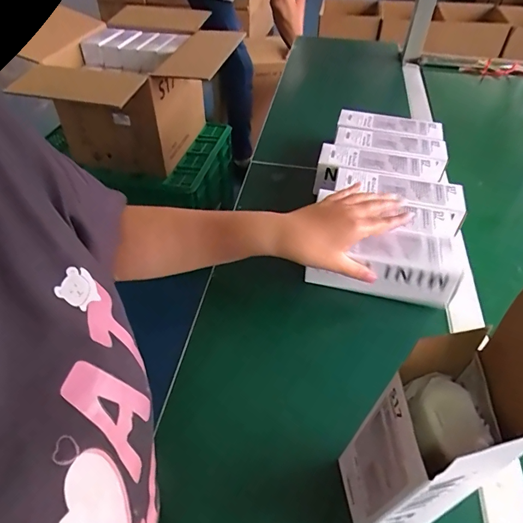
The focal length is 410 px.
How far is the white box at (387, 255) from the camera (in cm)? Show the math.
Endpoints: (306, 268), (453, 297)
True size ≈ 18.8 cm
Size in the image = √((453 − 306)² + (297 − 268)²) = 150 px
Depth = focal length × true size / size in the image = 410 × 18.8 / 150 = 51.4 cm
